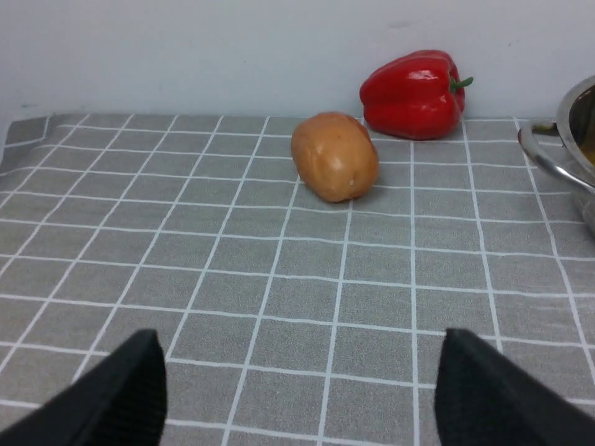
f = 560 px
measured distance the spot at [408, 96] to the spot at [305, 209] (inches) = 5.3
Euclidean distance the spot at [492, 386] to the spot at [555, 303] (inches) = 10.3
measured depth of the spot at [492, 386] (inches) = 3.6
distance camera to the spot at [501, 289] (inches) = 13.1
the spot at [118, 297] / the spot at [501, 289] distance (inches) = 9.0
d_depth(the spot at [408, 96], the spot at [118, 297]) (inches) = 4.7
